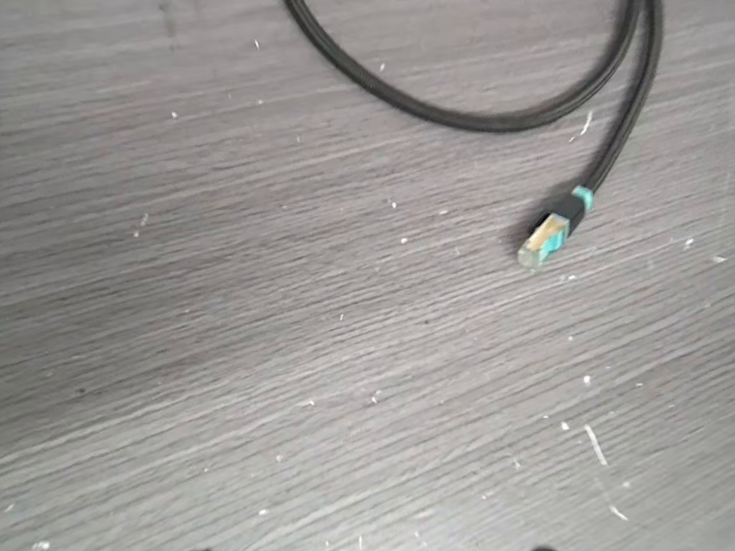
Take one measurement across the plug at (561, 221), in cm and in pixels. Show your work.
Actual span ≈ 4.5 cm
Endpoints: (522, 265), (589, 191)
Apparent span = √((589 - 522)² + (265 - 191)²) = 100 px
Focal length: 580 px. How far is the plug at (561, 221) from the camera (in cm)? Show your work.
Depth = focal length · actual span / apparent span = 580 · 4.5 / 100 = 26.1 cm
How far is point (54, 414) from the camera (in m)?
0.19
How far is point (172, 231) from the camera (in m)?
0.21
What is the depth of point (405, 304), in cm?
23.3
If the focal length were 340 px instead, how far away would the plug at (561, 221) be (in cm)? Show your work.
Depth = focal length · actual span / apparent span = 340 · 4.5 / 100 = 15.3 cm
